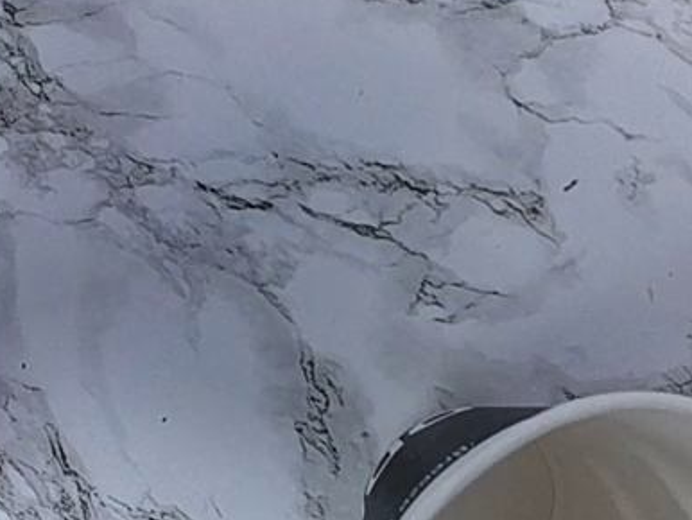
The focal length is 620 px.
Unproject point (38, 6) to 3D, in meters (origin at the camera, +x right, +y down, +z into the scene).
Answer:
(-0.143, -0.119, 0.248)

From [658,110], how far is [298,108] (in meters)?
0.139

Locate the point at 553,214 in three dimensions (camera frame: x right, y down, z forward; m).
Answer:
(0.073, -0.017, 0.210)

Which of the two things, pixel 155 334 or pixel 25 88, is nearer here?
pixel 155 334

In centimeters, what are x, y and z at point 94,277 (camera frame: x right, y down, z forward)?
(-9.5, 0.6, 22.0)

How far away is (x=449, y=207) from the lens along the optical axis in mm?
214

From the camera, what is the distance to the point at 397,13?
23.0 cm

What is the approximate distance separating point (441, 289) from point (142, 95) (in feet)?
0.455

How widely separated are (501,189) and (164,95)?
0.438 feet

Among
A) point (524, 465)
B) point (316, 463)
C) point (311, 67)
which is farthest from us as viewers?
point (311, 67)

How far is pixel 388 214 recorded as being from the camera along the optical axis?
215mm

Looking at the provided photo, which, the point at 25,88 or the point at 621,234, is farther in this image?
the point at 25,88

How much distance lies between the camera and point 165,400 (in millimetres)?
210

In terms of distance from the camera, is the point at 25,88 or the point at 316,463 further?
the point at 25,88

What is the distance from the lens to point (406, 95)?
0.731 feet

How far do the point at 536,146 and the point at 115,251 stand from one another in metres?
0.160

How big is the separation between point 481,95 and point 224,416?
0.148m

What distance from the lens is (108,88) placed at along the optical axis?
23.5cm

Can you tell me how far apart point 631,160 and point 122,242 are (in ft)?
0.630

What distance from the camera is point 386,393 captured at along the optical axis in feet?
0.668

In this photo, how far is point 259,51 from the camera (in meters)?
0.232

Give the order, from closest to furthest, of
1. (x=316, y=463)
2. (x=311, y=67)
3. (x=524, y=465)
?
(x=524, y=465) → (x=316, y=463) → (x=311, y=67)

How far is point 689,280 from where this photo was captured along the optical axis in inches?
7.93
